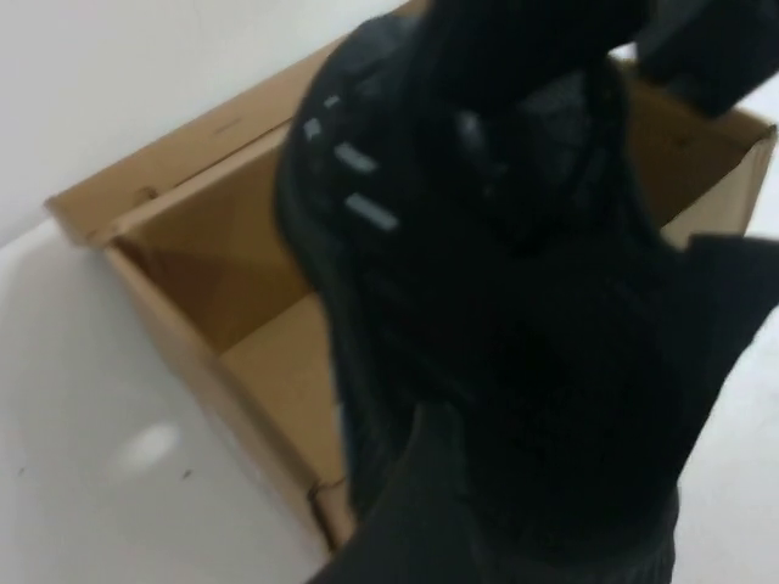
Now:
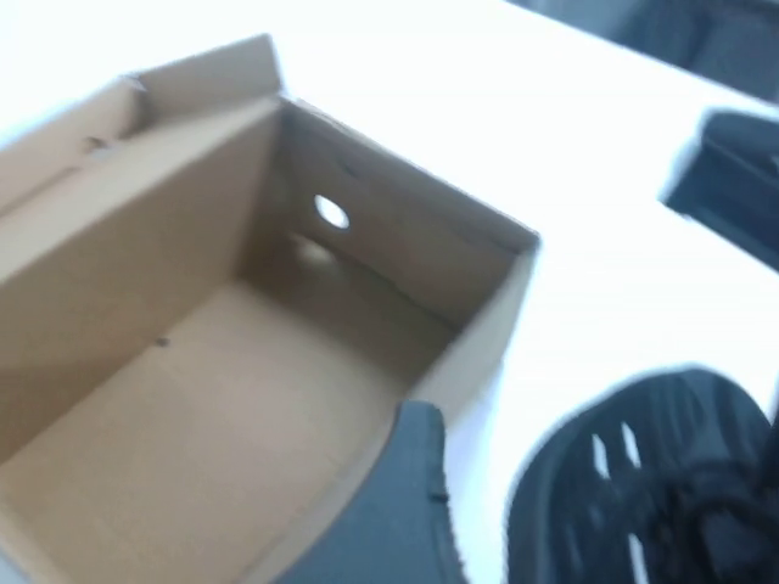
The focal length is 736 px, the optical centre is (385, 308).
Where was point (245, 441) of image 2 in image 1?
hidden
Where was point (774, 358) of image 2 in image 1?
out of view
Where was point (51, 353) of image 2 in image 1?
[268, 251]
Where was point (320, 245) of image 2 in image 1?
hidden
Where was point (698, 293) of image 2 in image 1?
out of view
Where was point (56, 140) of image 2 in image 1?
[282, 85]
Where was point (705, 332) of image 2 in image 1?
out of view
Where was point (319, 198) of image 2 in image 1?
hidden
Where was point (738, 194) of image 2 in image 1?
moved
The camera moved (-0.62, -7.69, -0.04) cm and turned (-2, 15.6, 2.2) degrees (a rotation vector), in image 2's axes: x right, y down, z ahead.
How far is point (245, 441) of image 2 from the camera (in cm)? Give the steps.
In image 1: hidden, so can't triangulate
Depth by eye ~ 48.5 cm
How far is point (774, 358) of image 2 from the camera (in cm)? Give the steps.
In image 1: out of view, so can't triangulate
Depth by eye ~ 54.6 cm
